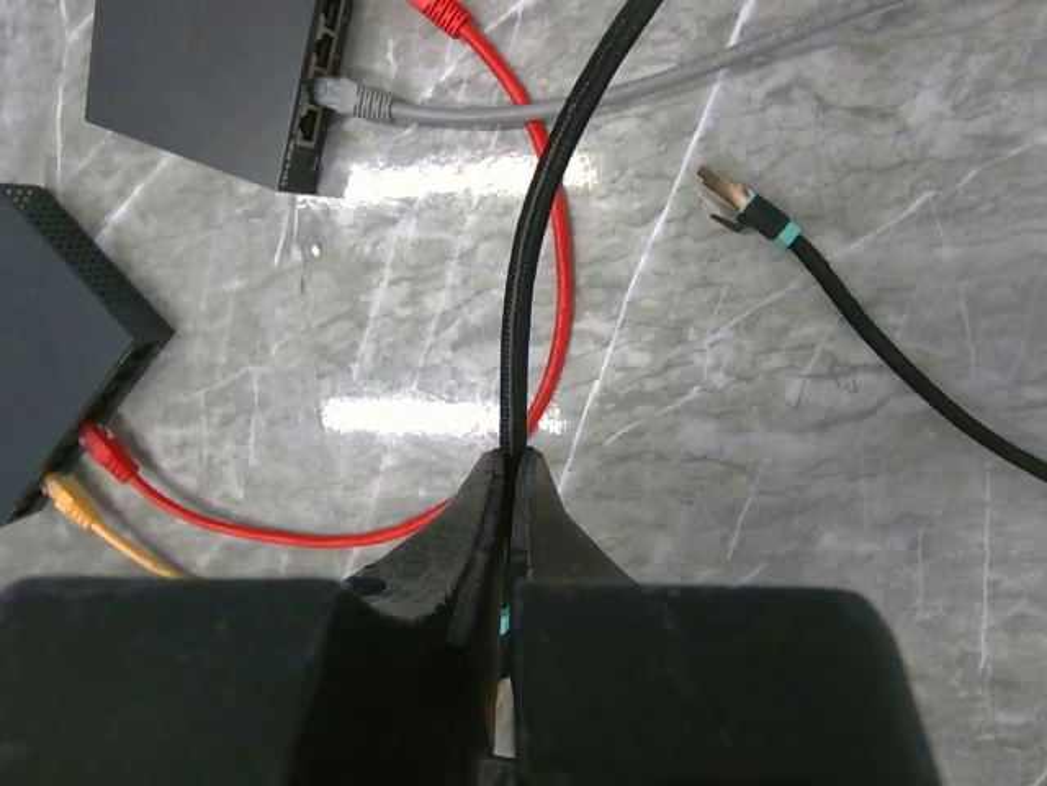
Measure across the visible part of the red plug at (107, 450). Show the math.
True span ≈ 3.6 cm
Opposite edges: (83, 426), (132, 475)
Apparent span = sqrt((132 - 83)^2 + (475 - 426)^2) = 69 px
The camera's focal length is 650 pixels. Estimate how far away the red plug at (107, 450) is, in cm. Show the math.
Distance = focal length * true span / apparent span = 650 * 3.6 / 69 = 33.9 cm
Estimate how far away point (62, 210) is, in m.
0.316
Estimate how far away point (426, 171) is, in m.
0.268
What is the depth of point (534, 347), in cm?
27.3
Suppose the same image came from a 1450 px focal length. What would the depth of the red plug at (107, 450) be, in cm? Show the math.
Distance = focal length * true span / apparent span = 1450 * 3.6 / 69 = 75.7 cm
